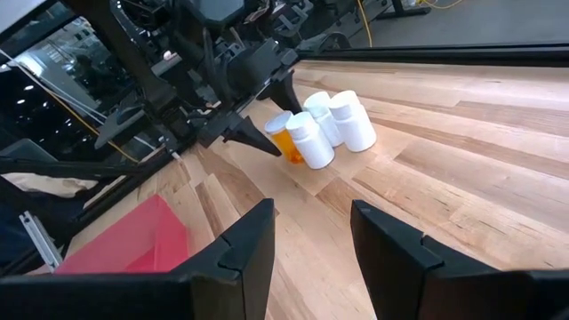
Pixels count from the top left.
Input: Whats the length of the white bottle at [308, 138]
Roughly is fine. Say it as you would aloud.
Output: eight centimetres
Input: What's the grasp width for the white bottle at [308, 138]? Roughly is fine. Say it as you would aloud.
Output: four centimetres
